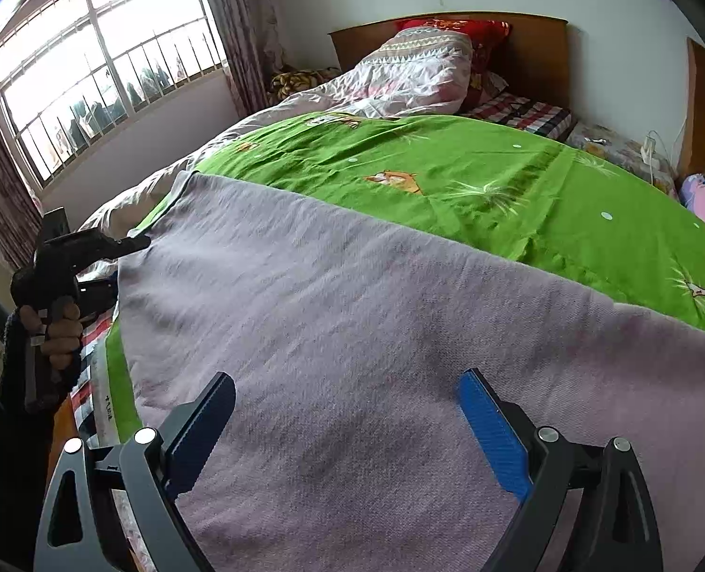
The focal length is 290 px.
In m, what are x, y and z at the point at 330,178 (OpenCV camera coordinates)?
(-0.023, -0.116, 0.302)

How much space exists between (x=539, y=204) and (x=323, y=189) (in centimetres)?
21.1

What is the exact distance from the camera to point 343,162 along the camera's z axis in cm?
32.7

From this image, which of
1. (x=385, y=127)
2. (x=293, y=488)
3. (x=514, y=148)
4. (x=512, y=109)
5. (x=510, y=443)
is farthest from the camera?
(x=512, y=109)

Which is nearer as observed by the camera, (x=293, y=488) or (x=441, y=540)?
(x=441, y=540)

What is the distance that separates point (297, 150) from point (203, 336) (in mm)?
299

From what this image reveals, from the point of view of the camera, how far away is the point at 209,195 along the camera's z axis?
1.011 ft

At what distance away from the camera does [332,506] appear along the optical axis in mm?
95

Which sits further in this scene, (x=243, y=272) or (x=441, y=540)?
(x=243, y=272)

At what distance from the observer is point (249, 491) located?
10.3 cm

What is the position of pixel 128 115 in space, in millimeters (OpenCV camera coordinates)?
(-1543, -1206, 1310)

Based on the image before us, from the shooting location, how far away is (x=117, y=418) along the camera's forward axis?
14.6 centimetres

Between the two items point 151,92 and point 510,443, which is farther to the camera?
point 151,92

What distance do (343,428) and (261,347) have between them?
0.067 m

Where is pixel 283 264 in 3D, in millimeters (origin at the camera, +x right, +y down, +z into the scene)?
(-49, -15, 202)

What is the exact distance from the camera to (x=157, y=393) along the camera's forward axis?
0.146m

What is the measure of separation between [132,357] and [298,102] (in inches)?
50.64

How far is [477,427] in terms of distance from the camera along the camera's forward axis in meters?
0.089

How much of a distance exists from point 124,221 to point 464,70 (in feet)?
4.061

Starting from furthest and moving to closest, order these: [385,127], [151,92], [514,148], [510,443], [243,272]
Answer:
[151,92], [385,127], [514,148], [243,272], [510,443]

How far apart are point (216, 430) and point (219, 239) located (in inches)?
8.06

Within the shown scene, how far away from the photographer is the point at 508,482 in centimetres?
6.2

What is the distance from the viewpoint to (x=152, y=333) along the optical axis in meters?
0.185
